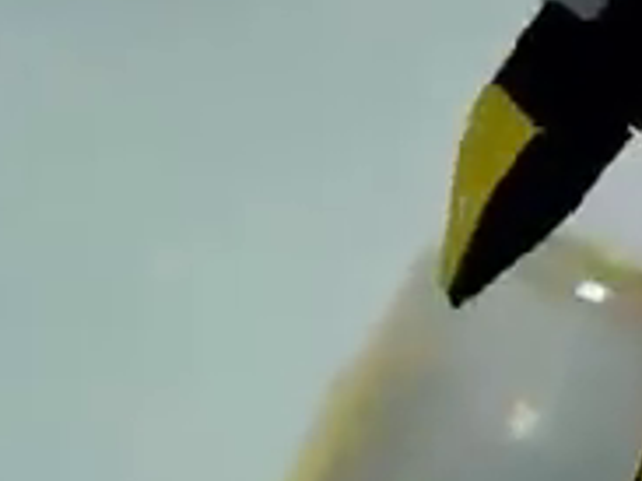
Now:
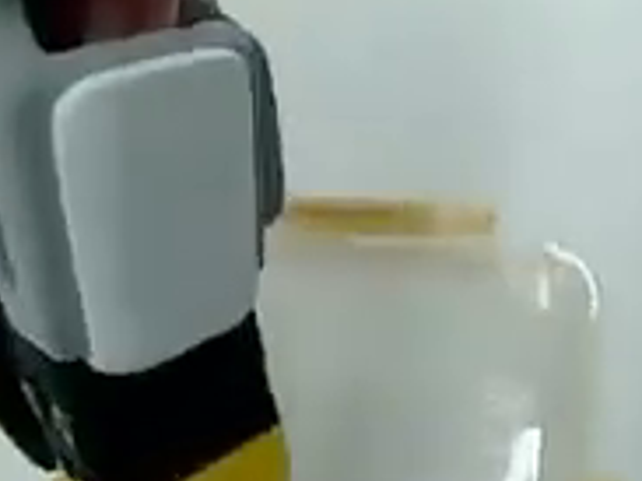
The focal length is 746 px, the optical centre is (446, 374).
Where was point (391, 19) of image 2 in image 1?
hidden
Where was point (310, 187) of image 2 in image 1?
hidden
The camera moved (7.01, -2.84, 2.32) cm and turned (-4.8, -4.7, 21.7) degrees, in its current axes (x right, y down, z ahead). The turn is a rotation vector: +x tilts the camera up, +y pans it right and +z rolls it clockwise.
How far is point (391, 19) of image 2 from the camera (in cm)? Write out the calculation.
In image 1: hidden, so can't triangulate
Depth by eye ≈ 30.6 cm
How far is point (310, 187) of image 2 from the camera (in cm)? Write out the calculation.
In image 1: hidden, so can't triangulate
Depth by eye ≈ 27.0 cm
